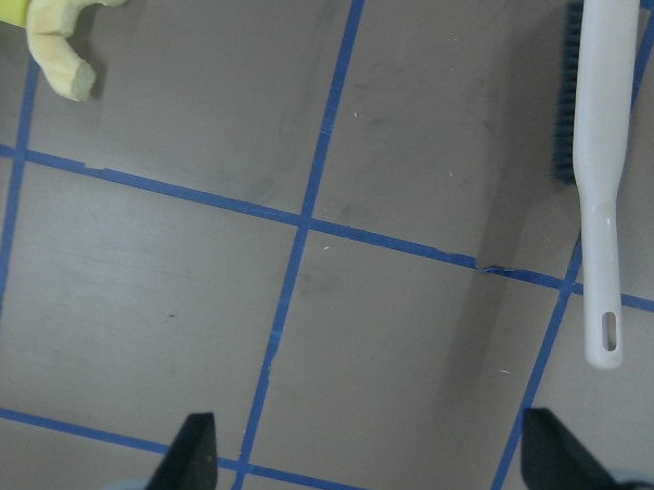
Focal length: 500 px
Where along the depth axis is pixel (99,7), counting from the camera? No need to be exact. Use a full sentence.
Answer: In this image, the depth of pixel (99,7) is roughly 0.40 metres.
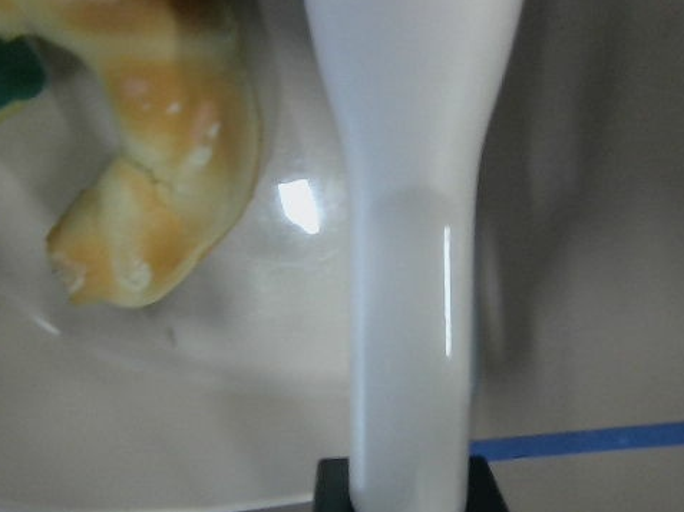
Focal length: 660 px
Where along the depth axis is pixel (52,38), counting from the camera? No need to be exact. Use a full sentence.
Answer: In this image, the depth of pixel (52,38) is roughly 0.14 metres.
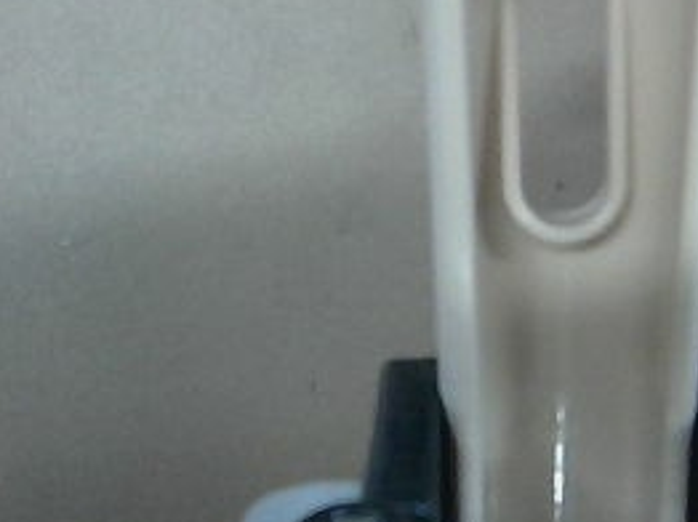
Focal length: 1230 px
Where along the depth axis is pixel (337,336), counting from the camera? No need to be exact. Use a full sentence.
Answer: In this image, the depth of pixel (337,336) is roughly 0.24 metres.
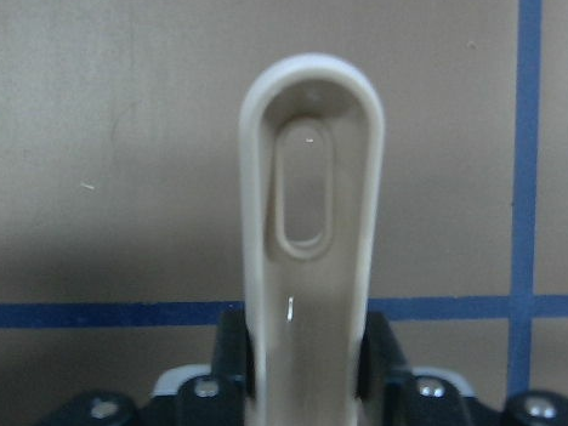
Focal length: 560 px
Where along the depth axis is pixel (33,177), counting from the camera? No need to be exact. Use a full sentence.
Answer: In this image, the depth of pixel (33,177) is roughly 0.22 metres.
